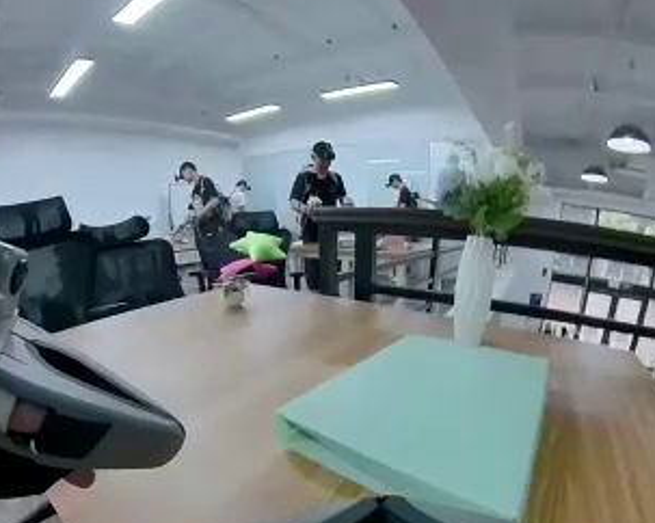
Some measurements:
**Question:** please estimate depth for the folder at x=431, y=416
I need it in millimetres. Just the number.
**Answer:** 283

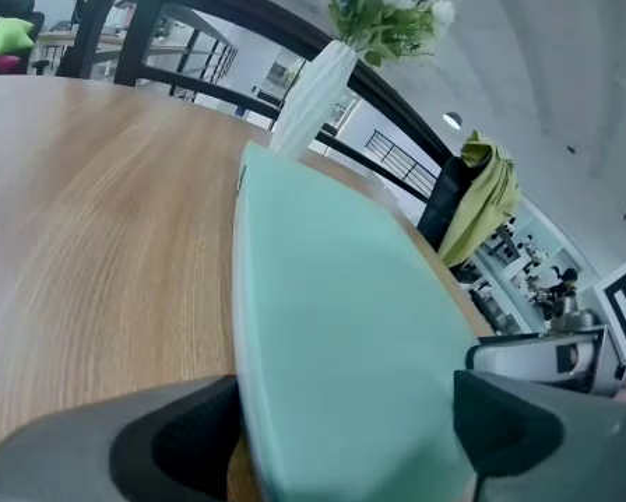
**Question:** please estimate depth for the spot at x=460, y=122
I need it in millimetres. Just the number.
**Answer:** 4128

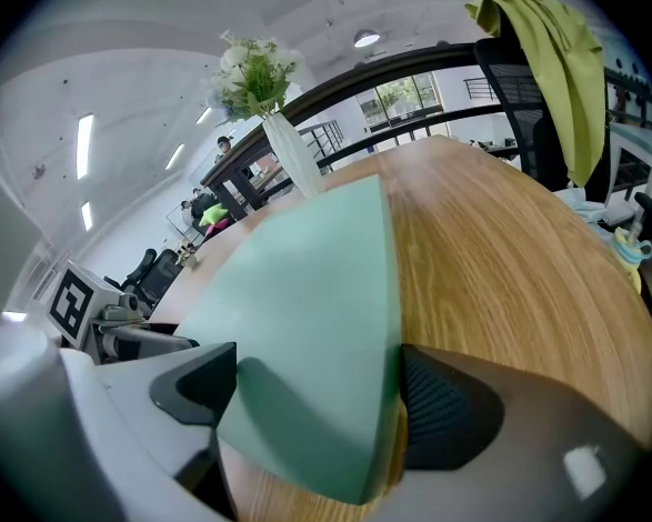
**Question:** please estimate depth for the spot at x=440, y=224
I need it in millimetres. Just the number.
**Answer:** 165

